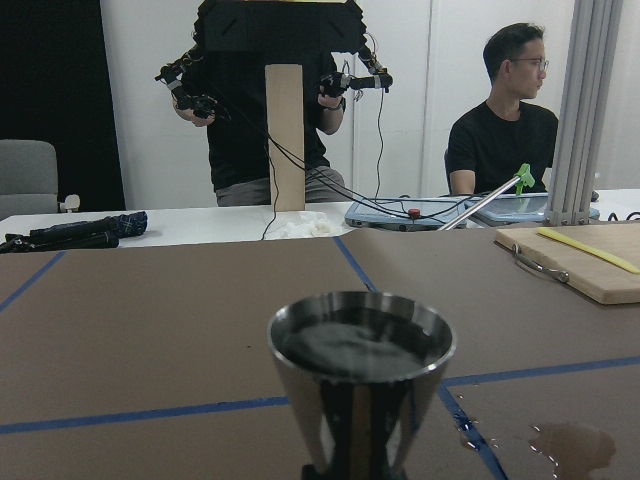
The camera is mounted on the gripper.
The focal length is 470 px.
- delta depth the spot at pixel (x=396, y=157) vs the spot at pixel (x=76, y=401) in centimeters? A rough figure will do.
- 236cm behind.
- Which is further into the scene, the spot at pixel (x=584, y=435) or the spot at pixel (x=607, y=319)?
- That's the spot at pixel (x=607, y=319).
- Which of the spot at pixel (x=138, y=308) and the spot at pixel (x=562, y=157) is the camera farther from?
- The spot at pixel (x=562, y=157), I'd say.
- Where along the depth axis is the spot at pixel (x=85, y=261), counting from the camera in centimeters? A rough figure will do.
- The camera is 64cm from the spot at pixel (x=85, y=261).
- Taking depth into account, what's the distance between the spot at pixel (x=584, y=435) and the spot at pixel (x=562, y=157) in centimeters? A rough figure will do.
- Just about 55cm.
